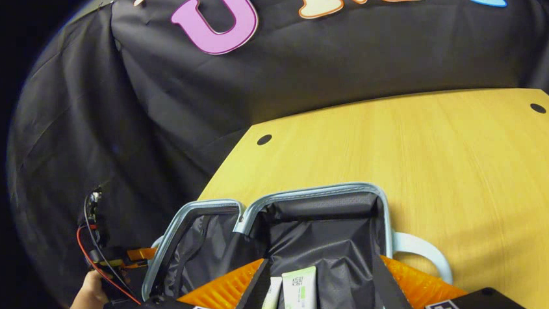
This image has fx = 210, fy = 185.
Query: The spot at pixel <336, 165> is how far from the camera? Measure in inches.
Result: 17.0
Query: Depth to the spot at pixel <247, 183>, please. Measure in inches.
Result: 21.4
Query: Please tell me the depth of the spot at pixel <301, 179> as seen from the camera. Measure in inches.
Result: 17.7
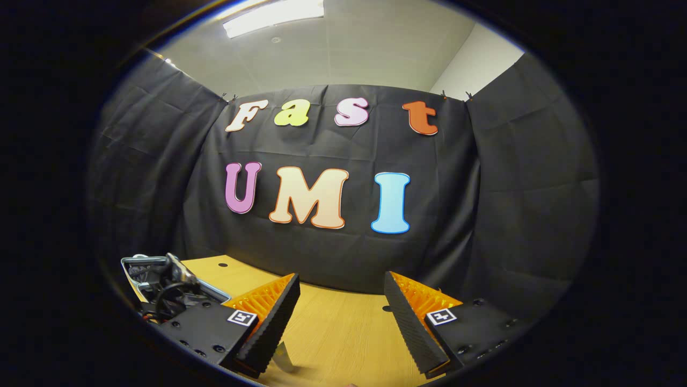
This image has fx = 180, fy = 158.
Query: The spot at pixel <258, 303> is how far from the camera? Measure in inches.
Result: 3.4
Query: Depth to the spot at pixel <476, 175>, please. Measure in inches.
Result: 28.6
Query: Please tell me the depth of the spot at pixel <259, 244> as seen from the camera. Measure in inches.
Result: 30.4
